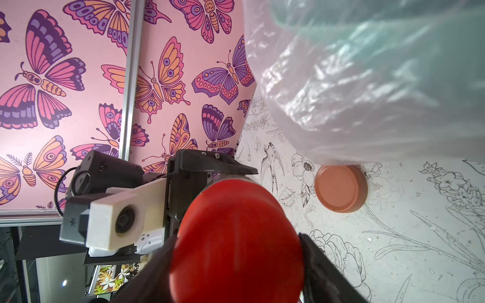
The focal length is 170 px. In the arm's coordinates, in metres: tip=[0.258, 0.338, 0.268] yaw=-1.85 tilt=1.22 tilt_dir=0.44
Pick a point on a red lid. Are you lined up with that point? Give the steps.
Red lid: pixel (236, 242)
Where the gripper would land if lowered vertically: (421, 227)
Offset right in the image ≈ 0.023 m (measured parallel to the ground, though from here the point appears left of the landing spot)
Offset up in the image ≈ 0.006 m (measured parallel to the ground, though from here the point appears below the landing spot)
Image right, in the arm's axes = (cos(yaw), sin(yaw)) = (cos(-1.85), sin(-1.85)) = (-0.276, -0.961)
Image up, in the arm's axes = (-sin(yaw), cos(yaw)) = (0.961, -0.276)
Move = offset right × image right + offset up × image up = 0.023 × (-0.276, -0.961) + 0.006 × (0.961, -0.276) = (-0.001, -0.024) m
Target = tip + move = (0.258, 0.338) + (-0.001, -0.024) = (0.257, 0.314) m
Distance to move = √((-0.001)² + (-0.024)²) = 0.024 m
Lined up (within 0.02 m)? 0.024 ≥ 0.02, so no
